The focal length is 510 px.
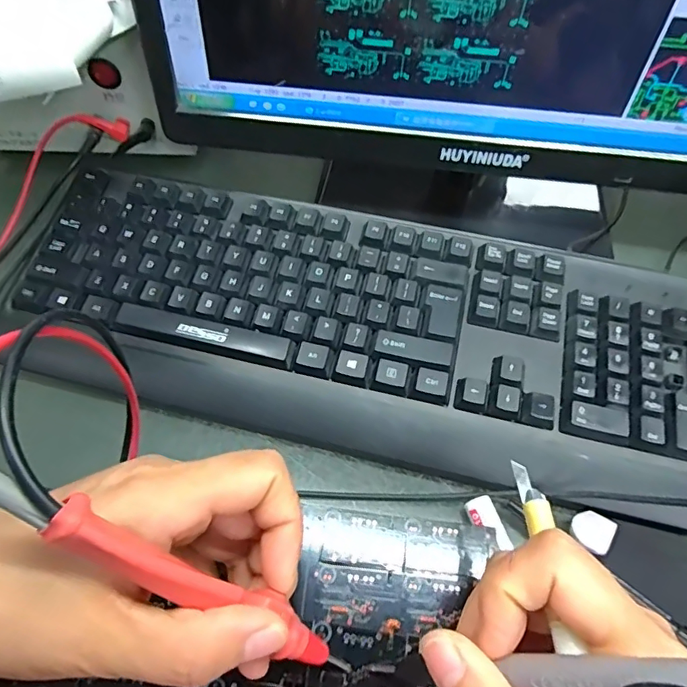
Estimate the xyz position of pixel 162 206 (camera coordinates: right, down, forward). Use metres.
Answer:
(-0.127, -0.096, 0.354)

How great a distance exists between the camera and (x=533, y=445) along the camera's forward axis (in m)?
0.29

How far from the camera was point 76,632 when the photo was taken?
143mm

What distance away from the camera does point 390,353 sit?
30.6 cm

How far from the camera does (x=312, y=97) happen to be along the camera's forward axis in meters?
0.33

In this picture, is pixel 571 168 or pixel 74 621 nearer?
pixel 74 621

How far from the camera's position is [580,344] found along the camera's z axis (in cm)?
30.8

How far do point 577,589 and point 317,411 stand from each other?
0.613 feet

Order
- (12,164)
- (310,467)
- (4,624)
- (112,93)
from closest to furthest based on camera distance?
(4,624)
(310,467)
(112,93)
(12,164)

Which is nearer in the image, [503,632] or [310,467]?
[503,632]

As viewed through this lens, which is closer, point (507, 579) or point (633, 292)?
point (507, 579)

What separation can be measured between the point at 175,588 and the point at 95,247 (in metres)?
0.26

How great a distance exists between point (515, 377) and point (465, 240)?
0.328 feet

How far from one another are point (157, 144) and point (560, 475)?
386mm

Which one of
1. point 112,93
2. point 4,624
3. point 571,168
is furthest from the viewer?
point 112,93

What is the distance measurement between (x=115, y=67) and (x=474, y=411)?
1.141 ft

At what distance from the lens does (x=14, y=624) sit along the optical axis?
0.14 m

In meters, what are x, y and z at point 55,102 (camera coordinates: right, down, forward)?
(-0.223, -0.186, 0.389)

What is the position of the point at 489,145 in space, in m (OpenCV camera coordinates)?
(0.096, -0.130, 0.336)

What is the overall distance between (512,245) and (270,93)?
18.8 cm

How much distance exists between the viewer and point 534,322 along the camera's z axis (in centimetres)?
31.5

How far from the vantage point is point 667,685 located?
0.13m

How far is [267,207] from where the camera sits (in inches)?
13.92
